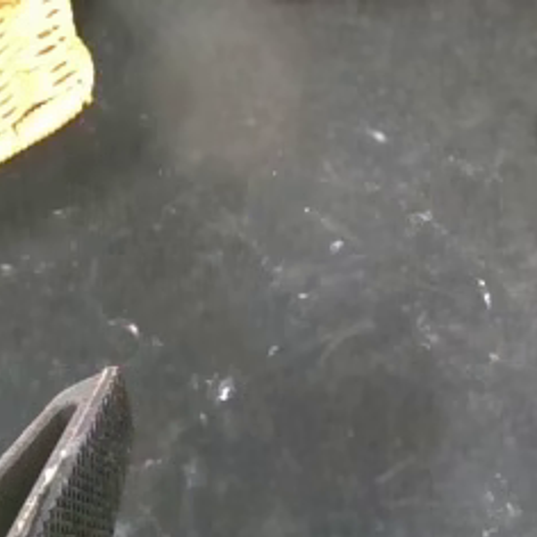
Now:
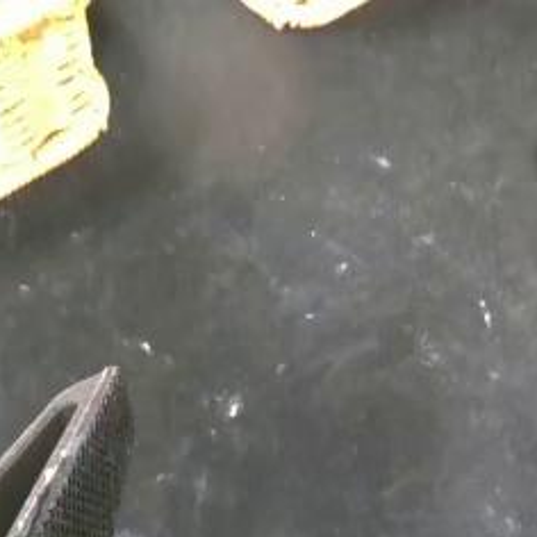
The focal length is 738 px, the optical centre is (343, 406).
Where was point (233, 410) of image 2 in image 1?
[223, 394]
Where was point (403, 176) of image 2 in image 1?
[400, 151]
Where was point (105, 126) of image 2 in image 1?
[89, 98]
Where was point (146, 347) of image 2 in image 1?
[133, 328]
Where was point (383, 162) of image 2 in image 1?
[379, 136]
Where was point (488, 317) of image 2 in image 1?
[487, 297]
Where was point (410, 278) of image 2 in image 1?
[407, 257]
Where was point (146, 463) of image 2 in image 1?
[134, 448]
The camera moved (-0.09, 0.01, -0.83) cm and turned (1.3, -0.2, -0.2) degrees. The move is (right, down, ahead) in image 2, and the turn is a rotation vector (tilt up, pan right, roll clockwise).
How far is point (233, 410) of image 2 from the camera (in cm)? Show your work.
In image 1: (223, 394)
Lens distortion: small
Corrected for the turn = (223, 394) rotated by (-1.3, 0.2, 0.2) degrees = (226, 410)
Parallax in x = 226 − 233 = -7 px, too small to triangulate
Depth by eye ≈ 24.6 cm
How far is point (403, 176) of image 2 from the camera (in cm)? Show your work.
In image 1: (400, 151)
Lens distortion: small
Corrected for the turn = (400, 151) rotated by (-1.3, 0.2, 0.2) degrees = (403, 170)
Parallax in y = 170 − 176 = -6 px, too small to triangulate
Depth by eye ≈ 29.3 cm
